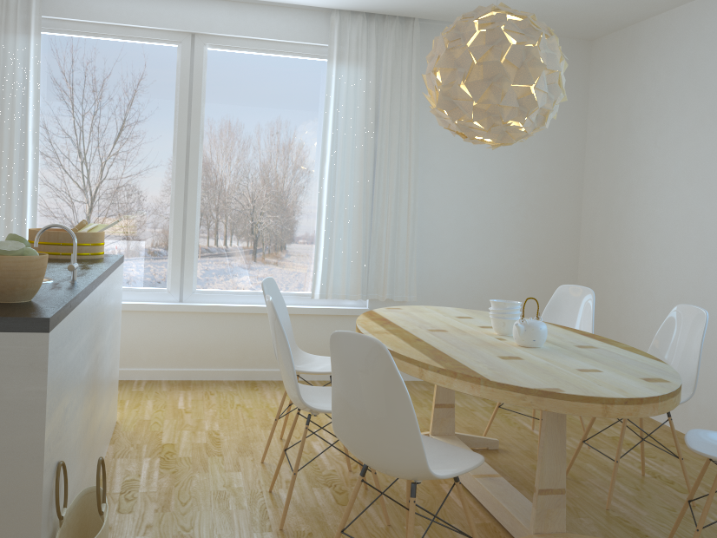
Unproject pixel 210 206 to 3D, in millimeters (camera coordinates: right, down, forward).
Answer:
(-1069, -456, 5539)

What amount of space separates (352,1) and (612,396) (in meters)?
3.65

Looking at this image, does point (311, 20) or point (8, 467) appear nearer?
point (8, 467)

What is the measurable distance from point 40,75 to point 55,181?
72 cm

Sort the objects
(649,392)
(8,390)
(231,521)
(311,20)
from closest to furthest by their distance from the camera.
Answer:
(8,390), (649,392), (231,521), (311,20)

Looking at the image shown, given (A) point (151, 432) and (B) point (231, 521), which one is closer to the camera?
(B) point (231, 521)

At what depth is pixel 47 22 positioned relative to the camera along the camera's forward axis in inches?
203

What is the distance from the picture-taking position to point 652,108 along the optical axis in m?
5.17

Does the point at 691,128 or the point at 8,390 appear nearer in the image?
the point at 8,390

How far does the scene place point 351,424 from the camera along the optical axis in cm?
248

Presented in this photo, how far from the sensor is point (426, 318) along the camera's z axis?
4.05 metres

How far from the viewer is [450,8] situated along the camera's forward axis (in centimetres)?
524

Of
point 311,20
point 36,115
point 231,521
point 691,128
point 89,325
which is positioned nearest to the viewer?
point 89,325

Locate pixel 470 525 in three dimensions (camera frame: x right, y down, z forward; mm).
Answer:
(370, 850, 2591)

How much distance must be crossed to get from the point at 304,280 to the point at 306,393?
240cm

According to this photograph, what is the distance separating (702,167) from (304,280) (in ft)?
9.24

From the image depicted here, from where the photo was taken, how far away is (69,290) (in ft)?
8.63

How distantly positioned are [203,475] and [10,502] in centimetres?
164

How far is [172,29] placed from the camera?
17.4ft

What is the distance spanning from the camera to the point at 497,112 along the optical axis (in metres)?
3.20

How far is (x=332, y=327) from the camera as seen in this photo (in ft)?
18.7

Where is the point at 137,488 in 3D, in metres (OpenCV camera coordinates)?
(-0.97, 0.96, 3.44)

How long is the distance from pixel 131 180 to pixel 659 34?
12.4 ft
